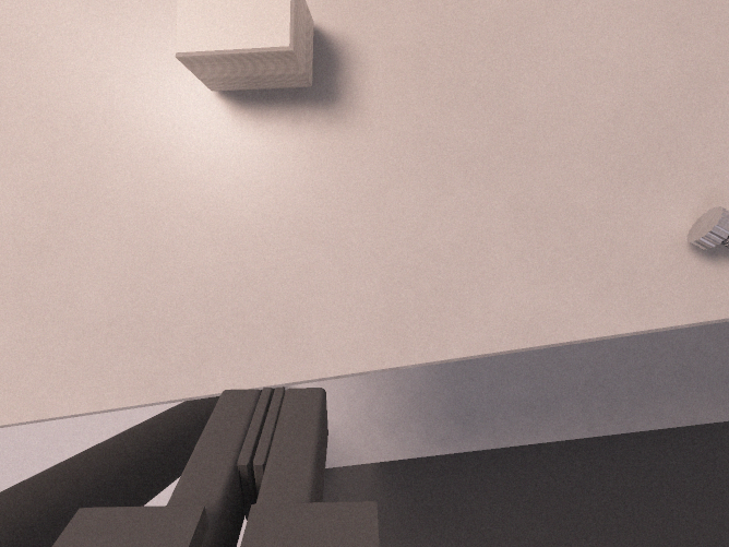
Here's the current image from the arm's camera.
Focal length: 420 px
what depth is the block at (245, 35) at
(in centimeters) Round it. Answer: It's about 20 cm away.
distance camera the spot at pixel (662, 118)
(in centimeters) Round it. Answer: It's roughly 21 cm from the lens.
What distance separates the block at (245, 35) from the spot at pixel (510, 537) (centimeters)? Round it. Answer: My estimate is 67 cm.
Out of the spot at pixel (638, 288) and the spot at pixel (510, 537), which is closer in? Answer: Pretty sure it's the spot at pixel (638, 288).
